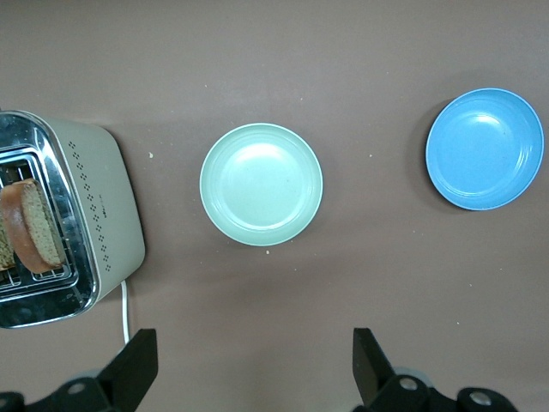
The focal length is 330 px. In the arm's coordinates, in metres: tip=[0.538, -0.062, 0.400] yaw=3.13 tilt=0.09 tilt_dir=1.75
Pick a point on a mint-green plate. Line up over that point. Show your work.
Mint-green plate: pixel (262, 184)
Spot straight below the gripper: (267, 204)
Error right in the image ≈ -0.007 m
Error up in the image ≈ 0.035 m
Image right, in the arm's axes = (cos(yaw), sin(yaw)) = (cos(3.13), sin(3.13)) = (-1.000, 0.012)
Image up, in the arm's axes = (-sin(yaw), cos(yaw)) = (-0.012, -1.000)
Move = error right × image right + error up × image up = -0.007 × (-1.000, 0.012) + 0.035 × (-0.012, -1.000) = (0.007, -0.035) m
New position = tip + move = (0.538, -0.062) + (0.007, -0.035) = (0.545, -0.097) m
Distance to move = √(0.007² + (-0.035)²) = 0.036 m
Lined up to begin with (within 0.02 m)? 0.036 ≥ 0.02, so no
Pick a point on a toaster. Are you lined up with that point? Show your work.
Toaster: pixel (95, 215)
Spot straight below the gripper: (267, 204)
Error right in the image ≈ -0.212 m
Error up in the image ≈ 0.014 m (measured in the arm's xy plane; from this camera angle, the point appears below the landing spot)
Image right, in the arm's axes = (cos(yaw), sin(yaw)) = (cos(3.13), sin(3.13)) = (-1.000, 0.012)
Image up, in the arm's axes = (-sin(yaw), cos(yaw)) = (-0.012, -1.000)
Move = error right × image right + error up × image up = -0.212 × (-1.000, 0.012) + 0.014 × (-0.012, -1.000) = (0.212, -0.017) m
New position = tip + move = (0.538, -0.062) + (0.212, -0.017) = (0.750, -0.079) m
Distance to move = √(0.212² + (-0.017)²) = 0.213 m
Lined up (within 0.02 m)? 0.213 ≥ 0.02, so no
